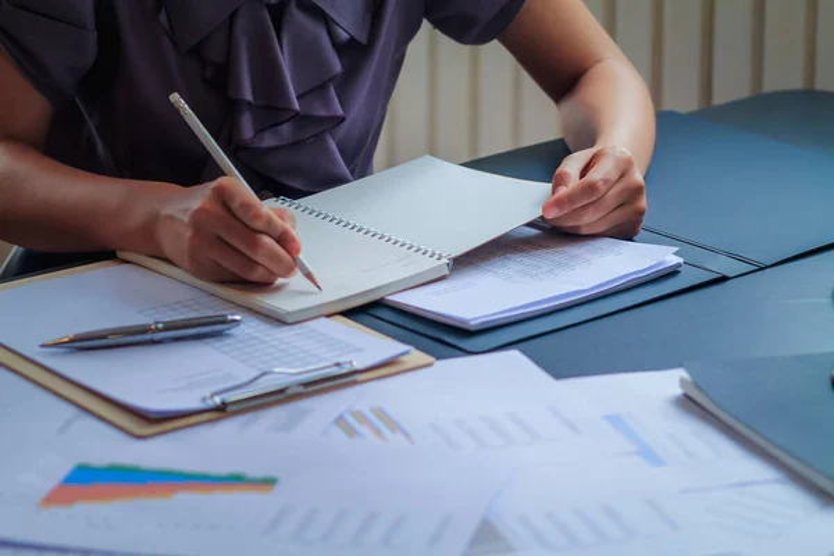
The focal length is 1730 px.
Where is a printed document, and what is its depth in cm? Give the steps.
Position in the image: (533, 277)
Endpoints: (388, 302), (674, 249)
Apparent size = sqrt((674 - 388)**2 + (302 - 249)**2) = 291 px
Real size ~ 19.0 cm
Depth = focal length * real size / apparent size = 1730 * 19.0 / 291 = 113.0 cm
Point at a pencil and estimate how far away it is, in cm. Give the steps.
Position in the image: (227, 164)
Endpoints: (171, 93), (321, 289)
Apparent size = sqrt((321 - 171)**2 + (289 - 93)**2) = 247 px
Real size ~ 16.4 cm
Depth = focal length * real size / apparent size = 1730 * 16.4 / 247 = 114.9 cm
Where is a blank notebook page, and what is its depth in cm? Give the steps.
Position in the image: (438, 203)
Endpoints: (302, 200), (541, 206)
Apparent size = sqrt((541 - 302)**2 + (206 - 200)**2) = 239 px
Real size ~ 17.0 cm
Depth = focal length * real size / apparent size = 1730 * 17.0 / 239 = 123.1 cm
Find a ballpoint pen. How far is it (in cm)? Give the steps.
Position in the image: (148, 332)
Endpoints: (41, 345), (242, 320)
Apparent size = sqrt((242 - 41)**2 + (345 - 320)**2) = 203 px
Real size ~ 12.1 cm
Depth = focal length * real size / apparent size = 1730 * 12.1 / 203 = 103.1 cm
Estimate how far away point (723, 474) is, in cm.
89.7
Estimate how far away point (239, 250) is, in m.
1.099
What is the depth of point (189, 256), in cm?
112.2
